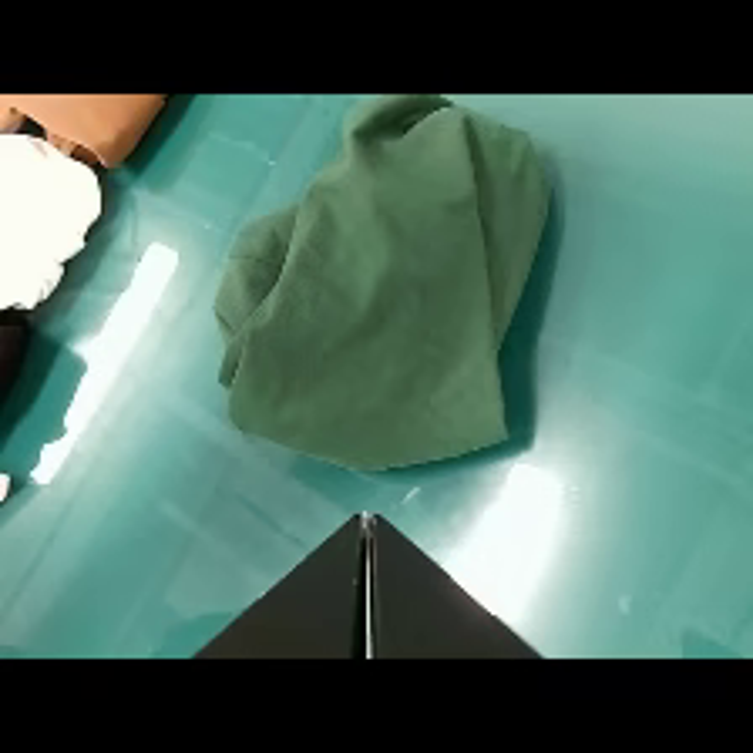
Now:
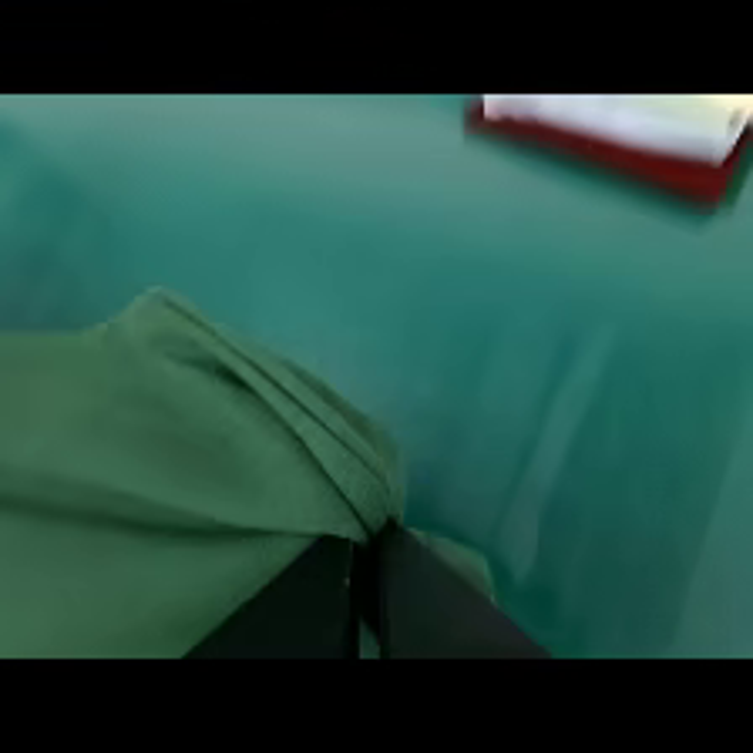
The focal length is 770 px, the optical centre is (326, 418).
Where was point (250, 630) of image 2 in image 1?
on the gripper
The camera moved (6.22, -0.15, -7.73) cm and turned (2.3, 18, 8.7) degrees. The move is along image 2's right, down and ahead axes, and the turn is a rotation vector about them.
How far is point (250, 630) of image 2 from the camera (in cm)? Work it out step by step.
In image 1: it moves with the camera, so can't triangulate
Depth ≈ 13.6 cm
